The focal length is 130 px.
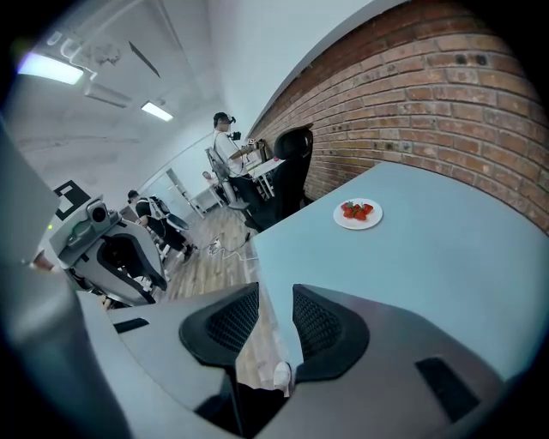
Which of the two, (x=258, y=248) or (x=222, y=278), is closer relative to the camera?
(x=258, y=248)

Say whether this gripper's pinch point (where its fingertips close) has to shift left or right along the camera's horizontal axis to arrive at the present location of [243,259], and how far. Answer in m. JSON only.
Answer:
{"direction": "left", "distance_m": 0.392}

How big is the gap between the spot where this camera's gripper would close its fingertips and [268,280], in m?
0.257

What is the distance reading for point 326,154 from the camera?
100.2 cm

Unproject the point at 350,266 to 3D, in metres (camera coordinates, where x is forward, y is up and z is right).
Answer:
(0.265, -0.110, 0.175)

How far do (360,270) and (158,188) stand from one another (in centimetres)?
518.3

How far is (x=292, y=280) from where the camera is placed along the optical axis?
0.306 meters

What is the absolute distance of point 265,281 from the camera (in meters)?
0.336

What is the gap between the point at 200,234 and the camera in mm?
2810

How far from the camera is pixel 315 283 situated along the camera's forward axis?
27.4 centimetres

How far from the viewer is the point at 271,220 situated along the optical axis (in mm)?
1124

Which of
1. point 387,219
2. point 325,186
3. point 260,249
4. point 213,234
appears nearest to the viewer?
point 387,219

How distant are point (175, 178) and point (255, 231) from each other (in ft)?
11.545

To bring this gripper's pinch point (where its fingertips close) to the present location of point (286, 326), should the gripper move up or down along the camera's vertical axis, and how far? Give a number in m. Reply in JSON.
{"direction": "down", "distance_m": 0.170}

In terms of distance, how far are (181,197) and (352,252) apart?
15.866 ft

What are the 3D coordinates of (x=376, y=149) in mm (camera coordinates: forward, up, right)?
(566, 392, 572)

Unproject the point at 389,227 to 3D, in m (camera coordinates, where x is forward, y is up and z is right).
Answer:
(0.283, -0.023, 0.310)

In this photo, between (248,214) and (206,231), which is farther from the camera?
(206,231)

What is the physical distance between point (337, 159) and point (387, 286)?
98.4 cm

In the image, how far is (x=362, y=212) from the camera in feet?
1.123

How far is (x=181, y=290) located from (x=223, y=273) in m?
0.831

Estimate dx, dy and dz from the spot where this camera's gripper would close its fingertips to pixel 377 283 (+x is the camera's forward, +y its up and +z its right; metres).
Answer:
(0.099, -0.078, 0.215)

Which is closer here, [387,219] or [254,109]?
[387,219]

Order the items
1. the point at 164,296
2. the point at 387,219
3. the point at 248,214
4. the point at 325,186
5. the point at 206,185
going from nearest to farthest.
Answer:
the point at 387,219
the point at 248,214
the point at 325,186
the point at 164,296
the point at 206,185

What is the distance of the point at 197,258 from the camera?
2.031 m

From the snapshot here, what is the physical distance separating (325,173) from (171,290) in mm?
2752

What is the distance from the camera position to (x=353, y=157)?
2.471ft
